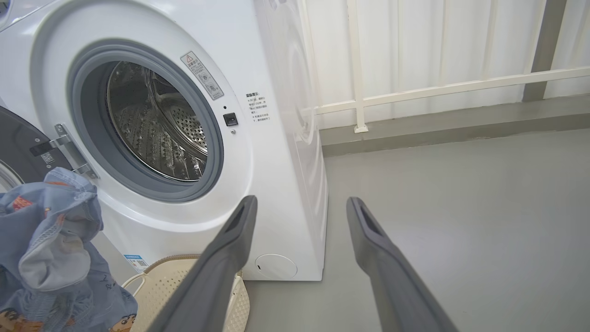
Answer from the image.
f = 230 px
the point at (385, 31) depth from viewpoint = 98.9 cm
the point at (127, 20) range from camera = 33.4 cm
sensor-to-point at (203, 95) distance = 38.3 cm
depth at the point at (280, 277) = 57.0 cm
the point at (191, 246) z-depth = 57.1 cm
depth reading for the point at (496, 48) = 93.0 cm
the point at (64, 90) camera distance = 41.0 cm
